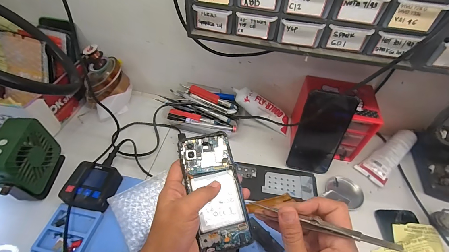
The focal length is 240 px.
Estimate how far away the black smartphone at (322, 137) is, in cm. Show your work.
Edges: (334, 92), (308, 171)
True span across the line of sight ≈ 14.5 cm
Span in the image = √((334 - 308)² + (171 - 92)²) = 83 px
Depth = focal length × true span / span in the image = 240 × 14.5 / 83 = 41.9 cm
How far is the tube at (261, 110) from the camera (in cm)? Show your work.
Edges: (233, 91), (287, 127)
True span across the line of sight ≈ 13.8 cm
Span in the image = √((287 - 233)² + (127 - 91)²) = 65 px
Depth = focal length × true span / span in the image = 240 × 13.8 / 65 = 51.0 cm
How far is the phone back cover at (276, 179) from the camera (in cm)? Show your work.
Edges: (241, 181), (317, 191)
True span across the line of sight ≈ 14.3 cm
Span in the image = √((317 - 241)² + (191 - 181)²) = 77 px
Depth = focal length × true span / span in the image = 240 × 14.3 / 77 = 44.6 cm
